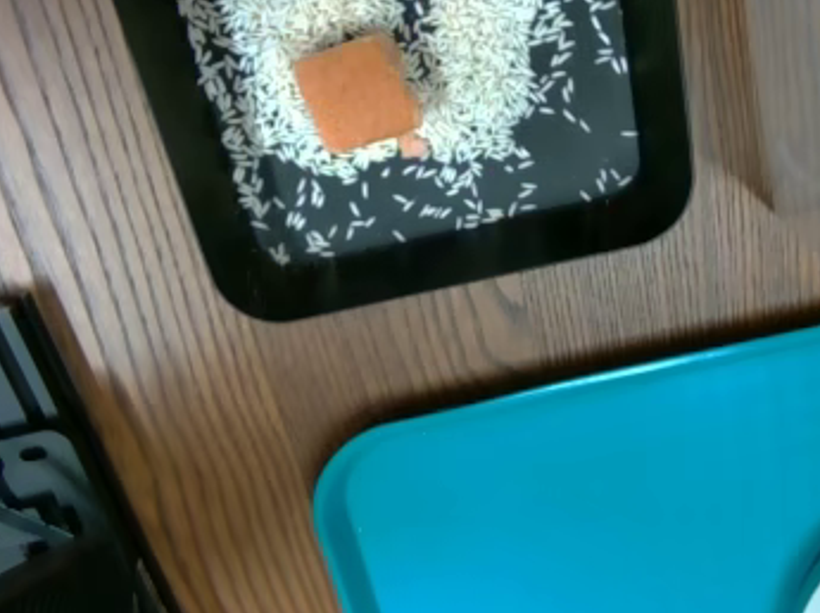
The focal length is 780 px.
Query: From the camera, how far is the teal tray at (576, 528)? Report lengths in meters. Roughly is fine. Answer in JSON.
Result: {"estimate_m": 0.39}
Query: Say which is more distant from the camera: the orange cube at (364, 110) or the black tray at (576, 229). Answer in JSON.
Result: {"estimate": "black tray"}
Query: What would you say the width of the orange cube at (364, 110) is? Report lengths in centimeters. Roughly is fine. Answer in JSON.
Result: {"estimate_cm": 3}
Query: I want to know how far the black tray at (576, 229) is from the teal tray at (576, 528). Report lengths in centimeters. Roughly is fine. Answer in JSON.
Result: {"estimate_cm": 16}
